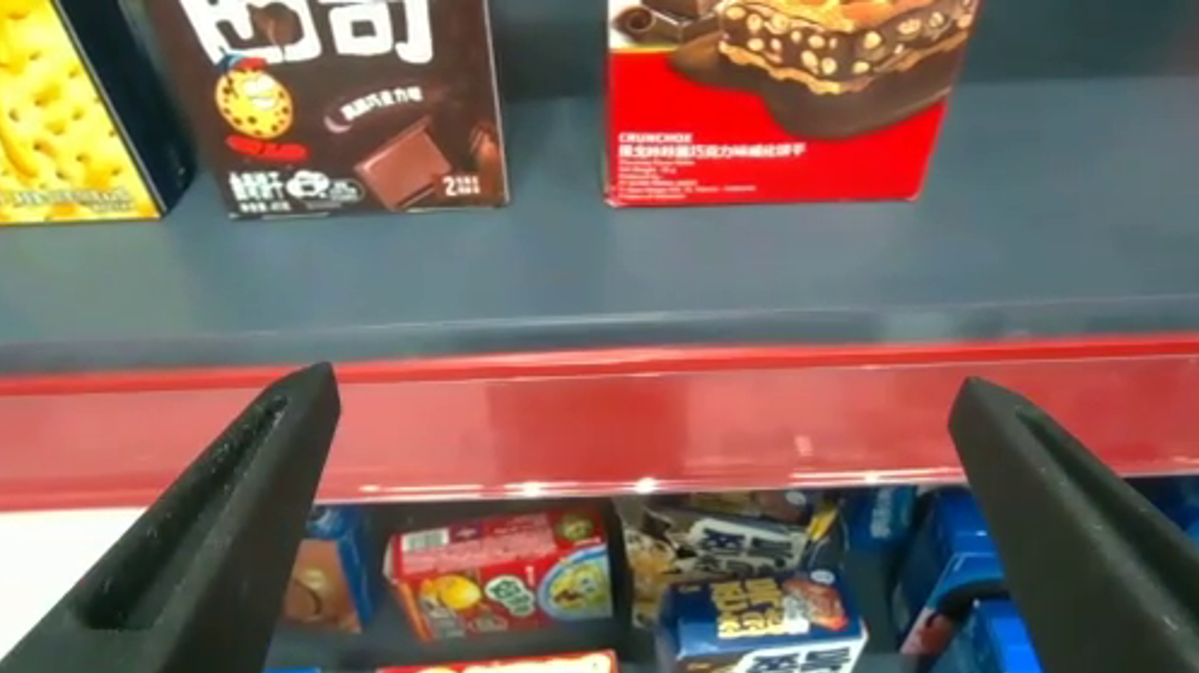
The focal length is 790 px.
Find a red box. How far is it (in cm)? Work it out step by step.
Position in the image: (778, 95)
Endpoints: (609, 103), (944, 103)
Span in pixels = 944 - 609 = 335 px
Physical span ≈ 9.8 cm
Distance from the camera = focal length × physical span / span in pixels = 790 × 9.8 / 335 = 23.1 cm
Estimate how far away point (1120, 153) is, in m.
0.272
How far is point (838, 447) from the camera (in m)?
0.228
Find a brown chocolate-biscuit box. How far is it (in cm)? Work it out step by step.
Position in the image: (336, 88)
Endpoints: (184, 108), (498, 108)
Span in pixels = 498 - 184 = 314 px
Physical span ≈ 9.5 cm
Distance from the camera = focal length × physical span / span in pixels = 790 × 9.5 / 314 = 23.9 cm
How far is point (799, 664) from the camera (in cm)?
45.2
